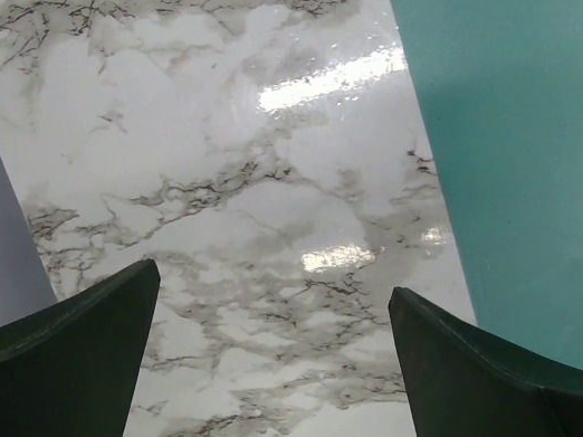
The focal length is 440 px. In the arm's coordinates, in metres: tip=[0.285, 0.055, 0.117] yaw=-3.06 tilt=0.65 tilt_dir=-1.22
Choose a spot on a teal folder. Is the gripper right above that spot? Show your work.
Teal folder: at (524, 56)
Spot straight below the gripper: (310, 229)
Gap right in the picture ≈ 0.100 m
Gap up in the picture ≈ 0.088 m
Picture right, in the arm's axes = (cos(yaw), sin(yaw)) = (cos(-3.06), sin(-3.06)) = (-0.997, -0.082)
Picture up, in the arm's axes = (-sin(yaw), cos(yaw)) = (0.082, -0.997)
Move = gap right × picture right + gap up × picture up = 0.100 × (-0.997, -0.082) + 0.088 × (0.082, -0.997) = (-0.092, -0.096) m
Target = tip + move = (0.285, 0.055) + (-0.092, -0.096) = (0.193, -0.041) m
Distance to move = √((-0.092)² + (-0.096)²) = 0.133 m
Lined up (within 0.02 m)? 0.133 ≥ 0.02, so no
